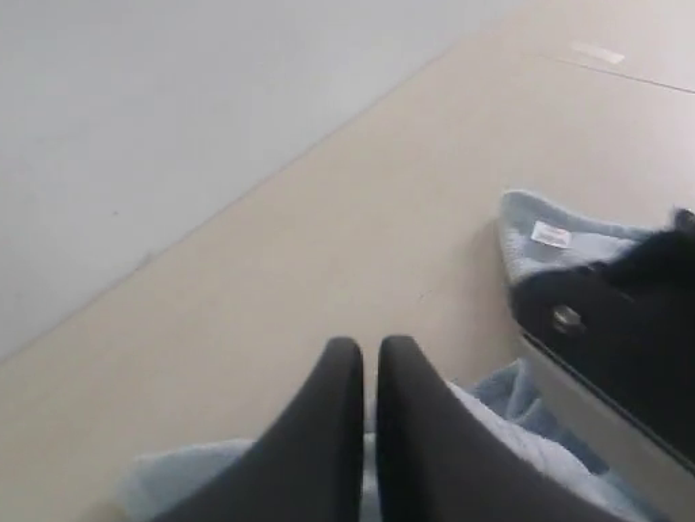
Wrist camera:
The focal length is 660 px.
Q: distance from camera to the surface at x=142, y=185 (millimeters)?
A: 594
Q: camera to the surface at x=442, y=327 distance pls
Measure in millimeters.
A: 547
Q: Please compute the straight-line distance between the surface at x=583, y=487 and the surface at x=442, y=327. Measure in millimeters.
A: 225
